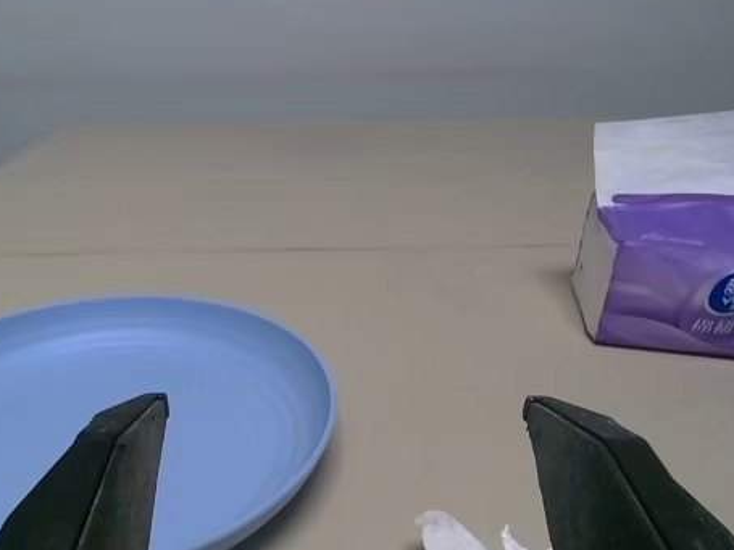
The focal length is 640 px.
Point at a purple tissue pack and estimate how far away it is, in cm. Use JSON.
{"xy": [692, 270], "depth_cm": 30.0}
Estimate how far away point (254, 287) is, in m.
0.404
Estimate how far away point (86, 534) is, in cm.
7.9
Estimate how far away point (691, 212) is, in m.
0.323
